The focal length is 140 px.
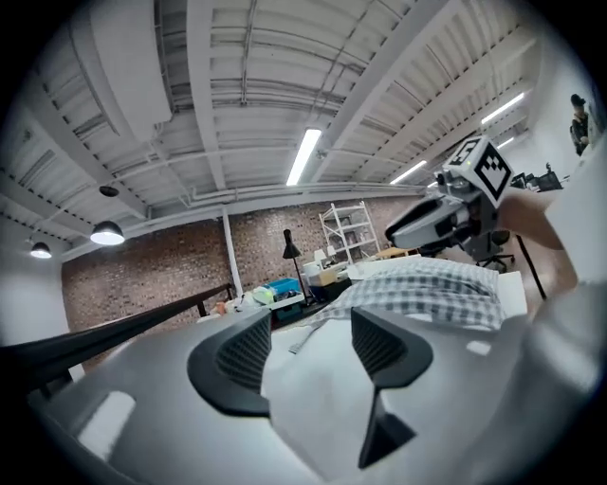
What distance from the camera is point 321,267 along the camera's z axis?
148.1cm

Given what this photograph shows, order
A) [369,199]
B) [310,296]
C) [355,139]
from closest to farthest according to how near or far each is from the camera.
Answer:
[310,296] < [355,139] < [369,199]

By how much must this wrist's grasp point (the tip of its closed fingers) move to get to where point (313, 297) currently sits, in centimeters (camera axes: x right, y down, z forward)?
(2.6, 33.4, 79.5)

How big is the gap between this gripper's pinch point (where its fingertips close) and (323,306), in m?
0.733

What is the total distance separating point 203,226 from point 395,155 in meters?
5.025

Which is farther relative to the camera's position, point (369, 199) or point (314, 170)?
point (369, 199)

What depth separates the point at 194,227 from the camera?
250.0 cm

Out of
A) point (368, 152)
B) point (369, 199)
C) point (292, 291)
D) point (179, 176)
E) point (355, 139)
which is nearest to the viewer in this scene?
point (292, 291)

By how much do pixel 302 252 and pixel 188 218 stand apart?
8.355 feet

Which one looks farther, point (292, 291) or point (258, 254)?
point (258, 254)

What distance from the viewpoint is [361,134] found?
236.3cm

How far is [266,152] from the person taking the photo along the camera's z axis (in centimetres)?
222.5

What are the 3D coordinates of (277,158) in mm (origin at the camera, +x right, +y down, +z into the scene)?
(-581, -1524, 2475)

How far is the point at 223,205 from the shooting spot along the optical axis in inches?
104.71

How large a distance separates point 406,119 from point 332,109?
166.8 centimetres

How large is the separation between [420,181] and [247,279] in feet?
21.785

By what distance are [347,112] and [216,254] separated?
10.799 ft

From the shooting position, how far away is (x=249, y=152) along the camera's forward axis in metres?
2.128

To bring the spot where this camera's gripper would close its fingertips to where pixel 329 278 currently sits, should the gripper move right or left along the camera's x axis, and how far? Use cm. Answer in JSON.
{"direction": "right", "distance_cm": 12.8}

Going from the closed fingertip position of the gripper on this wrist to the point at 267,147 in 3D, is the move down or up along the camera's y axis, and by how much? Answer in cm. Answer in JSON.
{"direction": "up", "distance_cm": 132.7}

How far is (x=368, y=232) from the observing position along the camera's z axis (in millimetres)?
3369

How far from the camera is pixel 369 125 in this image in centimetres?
213.0

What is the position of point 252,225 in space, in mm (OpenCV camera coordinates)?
(-1173, -282, 2919)

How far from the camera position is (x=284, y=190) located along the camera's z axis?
9.869 ft

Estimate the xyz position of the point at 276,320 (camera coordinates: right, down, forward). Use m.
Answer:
(-0.172, 0.444, 0.710)

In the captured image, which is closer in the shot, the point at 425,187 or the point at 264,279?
the point at 264,279

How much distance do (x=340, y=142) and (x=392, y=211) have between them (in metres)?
3.572
